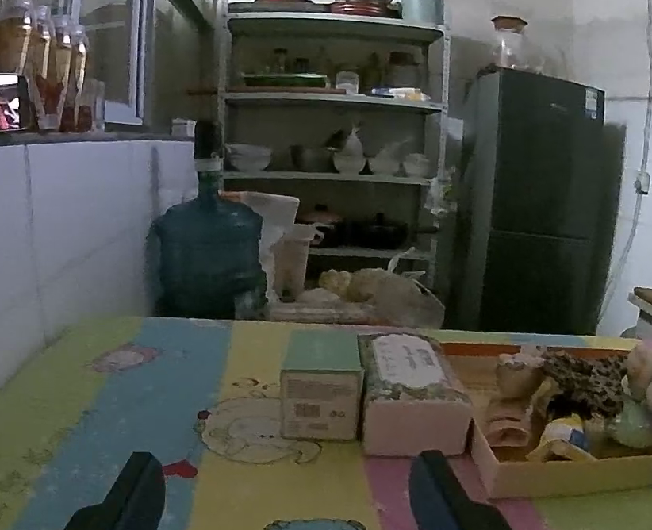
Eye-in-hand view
> Is the camera closer to the spot at pixel (116, 474) than to the spot at pixel (414, 160)? True or false?
True.
> What's the distance to the spot at pixel (1, 21) from the camera position? Use metres.
0.438
> What's the depth of the spot at pixel (353, 77) in this frame? Use metres.
2.231
> What is the distance between the camera and the spot at pixel (4, 21)? Use metres.
0.440
> From where this photo was taken, how far away is the spot at pixel (111, 58)? Use metres.
1.056
> how far between the spot at pixel (116, 474) and the spot at pixel (4, 21)
Use metres.
0.529
> what is distance of the spot at pixel (339, 206) to the camera
Use metres.
2.329
> What distance is there between the spot at pixel (353, 77) and the spot at pixel (414, 160)? Use metres.
0.509
